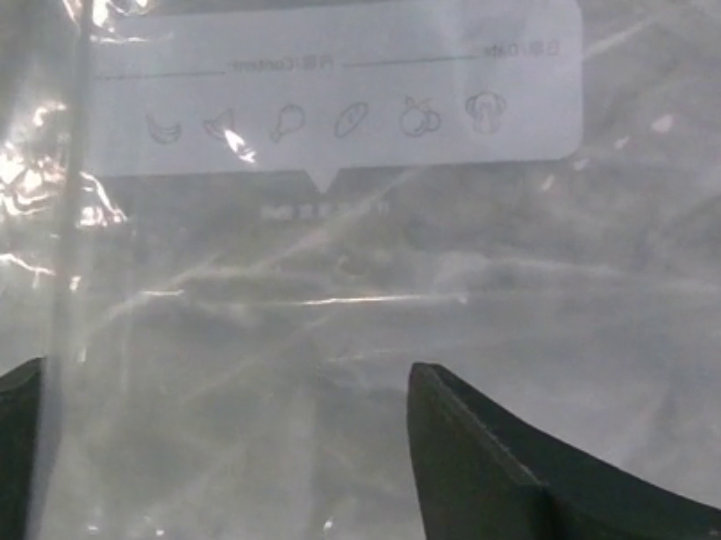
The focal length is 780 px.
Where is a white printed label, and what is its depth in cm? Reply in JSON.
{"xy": [426, 81], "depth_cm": 18.9}
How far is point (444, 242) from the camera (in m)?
0.20
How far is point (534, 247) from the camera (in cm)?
19.5
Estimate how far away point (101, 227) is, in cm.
20.7
